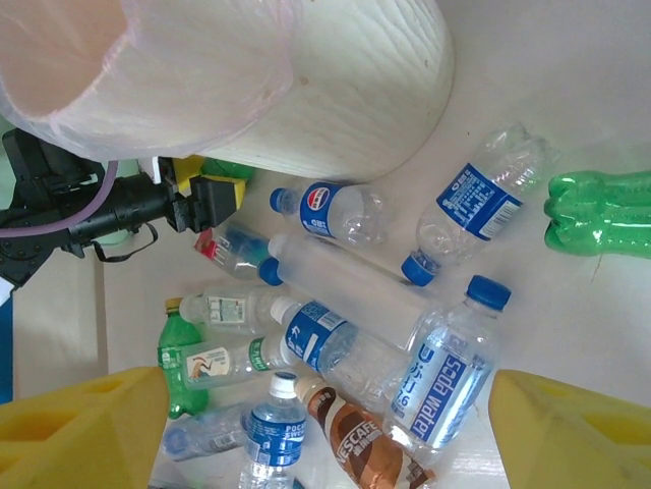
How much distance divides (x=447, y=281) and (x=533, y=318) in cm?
8.0

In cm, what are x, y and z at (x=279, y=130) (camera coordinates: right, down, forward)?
(-3.0, -7.8, 27.4)

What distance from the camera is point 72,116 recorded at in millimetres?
200

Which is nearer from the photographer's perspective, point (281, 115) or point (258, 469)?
point (281, 115)

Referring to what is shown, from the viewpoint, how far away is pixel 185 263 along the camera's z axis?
625 millimetres

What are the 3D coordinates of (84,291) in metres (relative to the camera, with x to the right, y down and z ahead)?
(-0.488, 0.096, 0.811)

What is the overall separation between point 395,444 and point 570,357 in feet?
0.544

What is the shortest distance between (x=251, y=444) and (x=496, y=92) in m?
0.432

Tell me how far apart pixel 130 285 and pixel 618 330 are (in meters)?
0.709

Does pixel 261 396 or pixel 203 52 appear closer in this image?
pixel 203 52

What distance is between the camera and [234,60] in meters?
0.198

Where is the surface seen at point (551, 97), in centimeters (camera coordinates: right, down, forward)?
(19.4, -12.5, 33.7)

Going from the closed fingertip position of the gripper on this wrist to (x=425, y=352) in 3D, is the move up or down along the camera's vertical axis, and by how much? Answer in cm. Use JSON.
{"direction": "down", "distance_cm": 5.7}

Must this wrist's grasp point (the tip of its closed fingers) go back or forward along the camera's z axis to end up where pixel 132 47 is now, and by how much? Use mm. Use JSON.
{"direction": "forward", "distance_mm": 77}

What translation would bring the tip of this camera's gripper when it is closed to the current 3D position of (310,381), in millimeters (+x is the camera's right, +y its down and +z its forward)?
(-15, 117, 345)

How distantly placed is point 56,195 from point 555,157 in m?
0.443

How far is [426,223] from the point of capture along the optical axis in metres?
0.344

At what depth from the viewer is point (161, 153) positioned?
0.239 m

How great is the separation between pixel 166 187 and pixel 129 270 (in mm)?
355

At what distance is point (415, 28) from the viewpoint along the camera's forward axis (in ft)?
0.980

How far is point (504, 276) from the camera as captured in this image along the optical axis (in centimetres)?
35.1

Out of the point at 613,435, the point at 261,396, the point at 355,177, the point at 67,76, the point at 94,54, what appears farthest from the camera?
the point at 261,396

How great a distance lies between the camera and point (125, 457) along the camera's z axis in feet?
0.251

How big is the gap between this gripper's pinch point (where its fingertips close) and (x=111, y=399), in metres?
0.046

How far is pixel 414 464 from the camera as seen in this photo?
1.141 ft

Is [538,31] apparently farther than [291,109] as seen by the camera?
Yes

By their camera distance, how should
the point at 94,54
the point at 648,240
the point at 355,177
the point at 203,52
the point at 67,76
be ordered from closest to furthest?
the point at 203,52 → the point at 648,240 → the point at 67,76 → the point at 94,54 → the point at 355,177
